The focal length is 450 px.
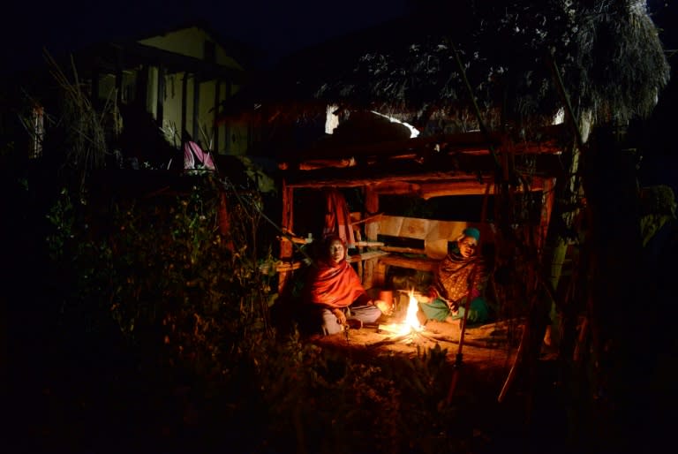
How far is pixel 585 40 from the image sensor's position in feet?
16.3

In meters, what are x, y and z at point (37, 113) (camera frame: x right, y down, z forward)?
(-4.20, -1.58, 6.32)

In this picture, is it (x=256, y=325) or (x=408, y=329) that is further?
(x=408, y=329)

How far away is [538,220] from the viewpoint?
5027 millimetres

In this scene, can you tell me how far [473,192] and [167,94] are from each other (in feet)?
45.2

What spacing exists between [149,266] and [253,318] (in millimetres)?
1283

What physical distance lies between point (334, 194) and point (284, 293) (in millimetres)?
2150

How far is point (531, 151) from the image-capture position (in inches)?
196

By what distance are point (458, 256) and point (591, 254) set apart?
18.8ft

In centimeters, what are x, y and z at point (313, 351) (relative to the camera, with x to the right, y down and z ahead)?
(-36, 180, 655)

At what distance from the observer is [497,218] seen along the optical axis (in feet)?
12.1

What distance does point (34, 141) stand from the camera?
5992 millimetres

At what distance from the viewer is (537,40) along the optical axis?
5.19 metres

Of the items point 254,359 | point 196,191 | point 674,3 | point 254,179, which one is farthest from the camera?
point 254,179

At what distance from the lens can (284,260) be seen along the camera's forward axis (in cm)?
846

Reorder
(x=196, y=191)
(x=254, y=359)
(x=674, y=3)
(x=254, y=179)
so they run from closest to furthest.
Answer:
1. (x=254, y=359)
2. (x=196, y=191)
3. (x=674, y=3)
4. (x=254, y=179)

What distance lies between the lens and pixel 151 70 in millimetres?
16844

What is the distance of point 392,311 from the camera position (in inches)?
367

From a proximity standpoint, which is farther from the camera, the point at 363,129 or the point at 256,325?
the point at 363,129

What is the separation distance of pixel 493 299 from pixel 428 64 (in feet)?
16.6

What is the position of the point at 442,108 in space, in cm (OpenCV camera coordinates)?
(134, -154, 588)

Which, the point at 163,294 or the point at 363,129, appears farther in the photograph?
the point at 363,129

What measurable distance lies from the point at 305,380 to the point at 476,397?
5.86 feet
